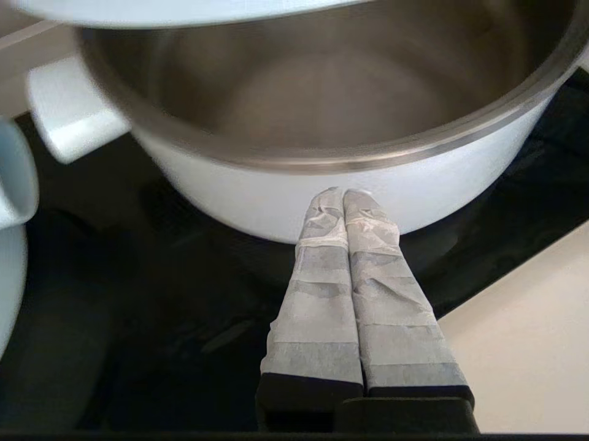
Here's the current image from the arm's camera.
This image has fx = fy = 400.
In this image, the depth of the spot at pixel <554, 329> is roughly 24.6 centimetres.
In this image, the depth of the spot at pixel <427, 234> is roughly 28.3 centimetres.
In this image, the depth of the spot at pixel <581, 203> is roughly 28.5 centimetres.
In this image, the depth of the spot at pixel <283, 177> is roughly 19.8 centimetres.
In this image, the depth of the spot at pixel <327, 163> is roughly 18.0 centimetres.
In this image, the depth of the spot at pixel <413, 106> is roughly 32.7 centimetres.
